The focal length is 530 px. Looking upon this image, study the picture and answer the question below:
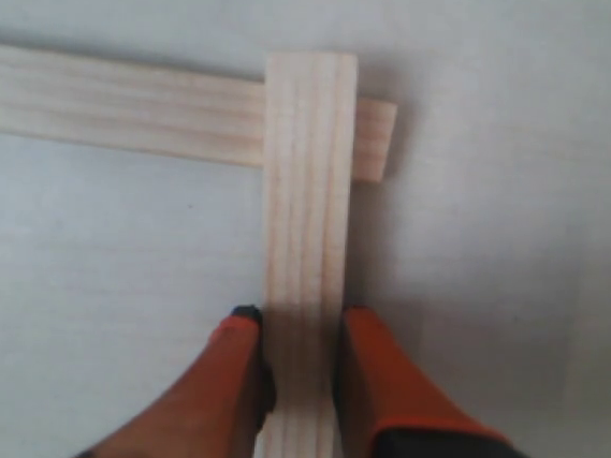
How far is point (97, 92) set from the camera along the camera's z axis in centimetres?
10.6

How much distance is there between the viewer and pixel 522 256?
122mm

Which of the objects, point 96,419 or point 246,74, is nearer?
point 246,74

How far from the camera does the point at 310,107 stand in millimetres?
97

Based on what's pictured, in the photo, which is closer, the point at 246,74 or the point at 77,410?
the point at 246,74

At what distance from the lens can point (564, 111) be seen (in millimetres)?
114

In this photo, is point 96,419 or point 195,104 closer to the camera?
point 195,104

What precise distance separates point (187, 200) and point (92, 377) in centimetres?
5.1

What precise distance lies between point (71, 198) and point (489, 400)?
11.0 cm

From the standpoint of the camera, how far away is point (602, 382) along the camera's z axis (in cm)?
13.0

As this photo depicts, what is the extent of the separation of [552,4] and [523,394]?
0.294 ft

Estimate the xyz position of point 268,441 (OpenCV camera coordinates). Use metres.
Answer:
(-0.005, 0.027, 0.069)

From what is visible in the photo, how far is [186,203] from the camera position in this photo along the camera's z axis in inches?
4.76

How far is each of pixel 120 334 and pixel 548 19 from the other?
0.391ft

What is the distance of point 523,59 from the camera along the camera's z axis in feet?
0.364

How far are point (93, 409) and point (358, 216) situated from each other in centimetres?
8.2

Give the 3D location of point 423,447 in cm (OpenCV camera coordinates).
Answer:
(1.5, 2.7, 6.8)

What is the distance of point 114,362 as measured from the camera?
13.2cm

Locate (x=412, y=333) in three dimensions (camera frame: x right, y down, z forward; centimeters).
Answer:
(2.6, 2.5, 12.8)

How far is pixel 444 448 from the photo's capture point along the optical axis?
0.220 feet

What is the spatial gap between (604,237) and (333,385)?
0.250 ft
